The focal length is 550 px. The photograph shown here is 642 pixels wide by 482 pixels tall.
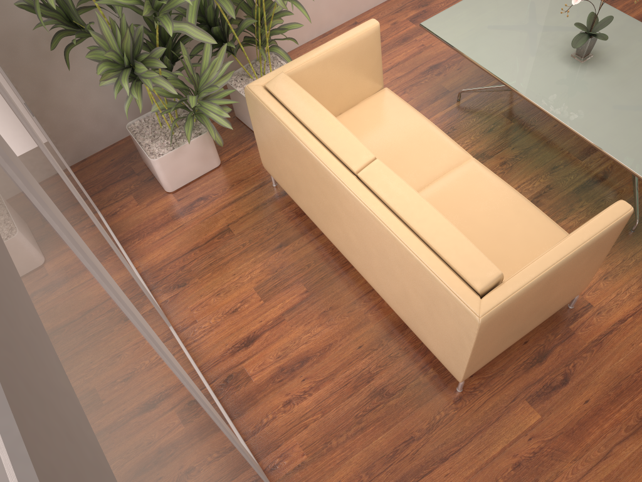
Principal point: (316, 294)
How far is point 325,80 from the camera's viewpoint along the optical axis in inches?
122

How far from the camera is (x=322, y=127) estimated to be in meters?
2.66

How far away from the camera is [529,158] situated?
351cm

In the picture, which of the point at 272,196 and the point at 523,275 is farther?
the point at 272,196

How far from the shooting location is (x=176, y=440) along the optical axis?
67cm

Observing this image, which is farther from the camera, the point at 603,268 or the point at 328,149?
the point at 603,268

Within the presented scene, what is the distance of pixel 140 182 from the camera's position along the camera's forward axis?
374cm

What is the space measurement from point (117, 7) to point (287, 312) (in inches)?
71.3

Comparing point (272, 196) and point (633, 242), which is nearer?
point (633, 242)

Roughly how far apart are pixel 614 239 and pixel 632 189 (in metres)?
1.14

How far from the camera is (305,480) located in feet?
8.65

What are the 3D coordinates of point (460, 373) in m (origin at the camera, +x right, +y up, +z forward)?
(0.66, -0.36, 2.54)

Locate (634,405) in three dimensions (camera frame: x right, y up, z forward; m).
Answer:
(1.52, -0.53, 2.66)

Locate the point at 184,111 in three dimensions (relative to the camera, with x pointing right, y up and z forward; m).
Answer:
(-0.87, 1.20, 3.64)

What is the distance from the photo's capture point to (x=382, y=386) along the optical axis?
283cm

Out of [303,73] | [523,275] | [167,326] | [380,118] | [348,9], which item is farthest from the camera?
[348,9]

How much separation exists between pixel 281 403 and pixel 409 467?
0.71 metres

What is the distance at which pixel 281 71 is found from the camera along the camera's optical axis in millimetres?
2947

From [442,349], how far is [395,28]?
2.90 meters

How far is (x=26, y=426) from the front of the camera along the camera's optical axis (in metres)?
0.23

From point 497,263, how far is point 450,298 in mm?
599

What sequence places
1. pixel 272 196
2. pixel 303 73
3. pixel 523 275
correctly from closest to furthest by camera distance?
pixel 523 275 → pixel 303 73 → pixel 272 196

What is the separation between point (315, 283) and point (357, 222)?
0.69 meters
